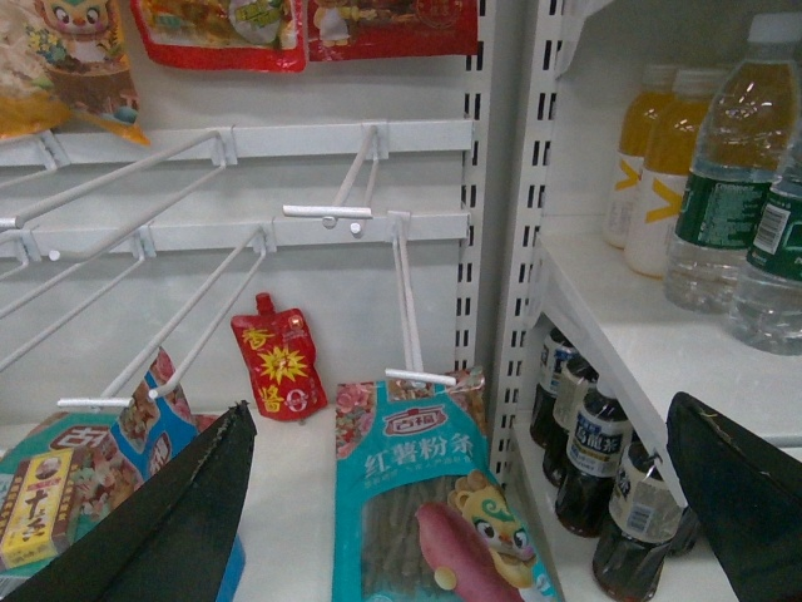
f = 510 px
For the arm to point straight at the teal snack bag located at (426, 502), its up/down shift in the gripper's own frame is 0.34 meters down.
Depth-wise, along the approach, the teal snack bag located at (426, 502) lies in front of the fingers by 0.26 meters.
